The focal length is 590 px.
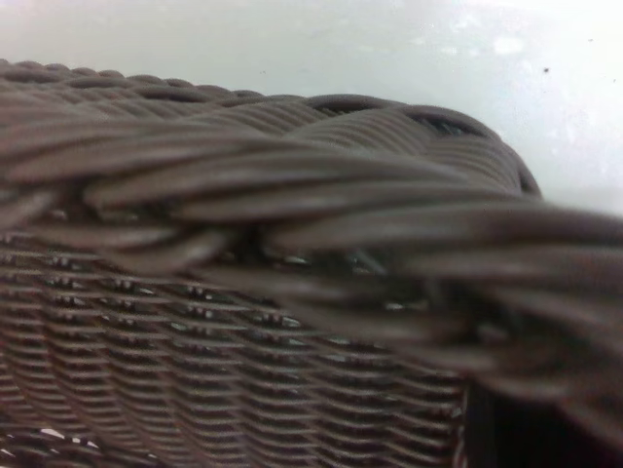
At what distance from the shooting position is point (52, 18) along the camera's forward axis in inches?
7.23

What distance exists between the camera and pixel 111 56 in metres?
0.179

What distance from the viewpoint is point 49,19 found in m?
0.184

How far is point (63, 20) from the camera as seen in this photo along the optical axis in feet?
0.598
